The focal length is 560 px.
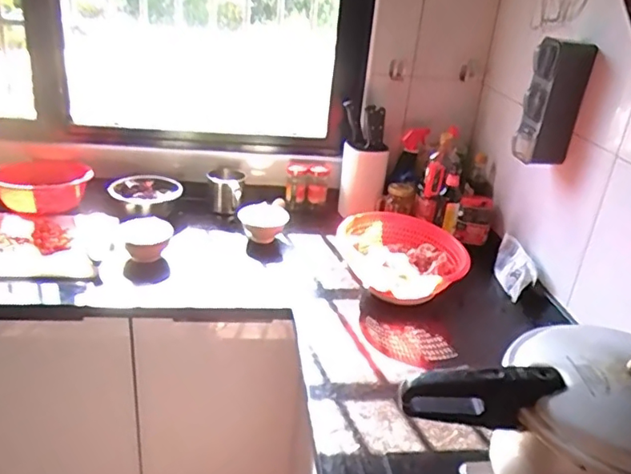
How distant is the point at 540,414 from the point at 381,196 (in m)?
1.126

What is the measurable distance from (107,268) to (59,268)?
0.367ft

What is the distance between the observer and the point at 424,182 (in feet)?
5.297

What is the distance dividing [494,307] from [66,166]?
1.306m

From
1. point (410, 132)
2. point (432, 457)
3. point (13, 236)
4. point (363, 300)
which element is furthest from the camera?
point (410, 132)

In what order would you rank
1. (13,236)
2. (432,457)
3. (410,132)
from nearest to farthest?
(432,457) < (13,236) < (410,132)

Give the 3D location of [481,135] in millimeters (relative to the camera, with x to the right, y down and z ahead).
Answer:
(506, -309, 1721)

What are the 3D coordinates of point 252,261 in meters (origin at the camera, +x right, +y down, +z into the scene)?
(-0.170, 0.066, 1.526)

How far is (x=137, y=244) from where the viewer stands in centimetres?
145.3

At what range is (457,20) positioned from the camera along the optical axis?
1595mm

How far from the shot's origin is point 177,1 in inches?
62.76

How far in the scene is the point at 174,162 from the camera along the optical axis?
1.638 m

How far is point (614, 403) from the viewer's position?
2.111 ft

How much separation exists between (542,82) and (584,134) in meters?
0.154

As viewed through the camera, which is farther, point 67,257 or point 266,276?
point 266,276

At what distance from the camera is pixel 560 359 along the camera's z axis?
715 millimetres

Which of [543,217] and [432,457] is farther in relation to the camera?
[543,217]

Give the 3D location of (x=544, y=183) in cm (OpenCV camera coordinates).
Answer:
(57.6, -13.4, 141.8)

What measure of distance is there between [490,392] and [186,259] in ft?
3.197

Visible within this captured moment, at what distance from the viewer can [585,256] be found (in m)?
1.219

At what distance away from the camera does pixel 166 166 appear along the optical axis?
1.636 metres

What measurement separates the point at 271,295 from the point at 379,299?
1.229 feet

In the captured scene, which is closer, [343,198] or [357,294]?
[357,294]
